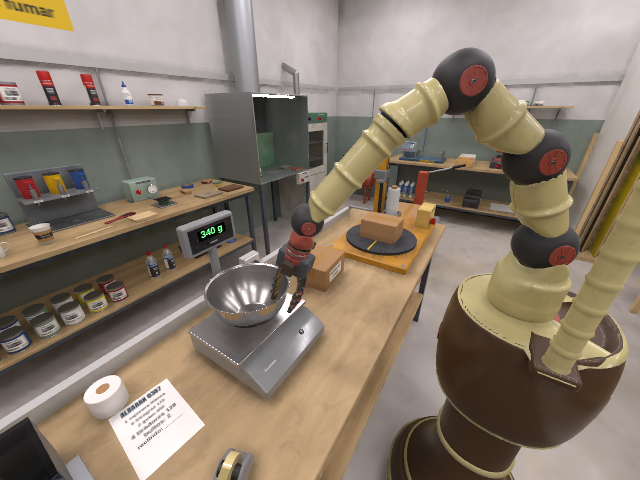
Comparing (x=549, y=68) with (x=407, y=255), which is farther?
(x=549, y=68)

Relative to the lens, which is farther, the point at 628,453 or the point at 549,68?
the point at 549,68

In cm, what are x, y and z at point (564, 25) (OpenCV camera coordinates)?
(287.6, -252.3, 308.4)

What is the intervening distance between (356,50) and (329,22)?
0.584 m

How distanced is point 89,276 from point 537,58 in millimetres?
5504

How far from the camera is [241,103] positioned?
2498mm

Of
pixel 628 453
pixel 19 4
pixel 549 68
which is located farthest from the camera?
pixel 549 68

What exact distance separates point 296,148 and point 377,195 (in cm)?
197.2

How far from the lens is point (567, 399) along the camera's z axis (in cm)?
58.3

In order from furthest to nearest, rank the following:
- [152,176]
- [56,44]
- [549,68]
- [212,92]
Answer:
[549,68] > [212,92] > [152,176] > [56,44]

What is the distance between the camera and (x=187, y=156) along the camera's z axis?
275.5 cm

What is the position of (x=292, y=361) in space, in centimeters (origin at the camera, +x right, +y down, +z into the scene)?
(-8.3, 36.6, 78.9)

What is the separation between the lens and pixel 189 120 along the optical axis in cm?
268.3

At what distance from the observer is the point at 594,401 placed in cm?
58.1

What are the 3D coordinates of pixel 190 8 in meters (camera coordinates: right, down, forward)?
(-1.207, -2.157, 2.444)

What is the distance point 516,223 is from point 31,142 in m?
5.484

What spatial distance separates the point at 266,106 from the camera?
3.419m

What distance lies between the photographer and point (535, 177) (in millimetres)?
526

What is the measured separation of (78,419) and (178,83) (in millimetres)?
2782

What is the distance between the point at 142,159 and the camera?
2407mm

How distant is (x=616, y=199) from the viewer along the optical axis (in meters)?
2.852

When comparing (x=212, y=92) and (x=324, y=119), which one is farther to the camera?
(x=324, y=119)

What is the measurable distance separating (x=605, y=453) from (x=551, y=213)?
5.593 feet
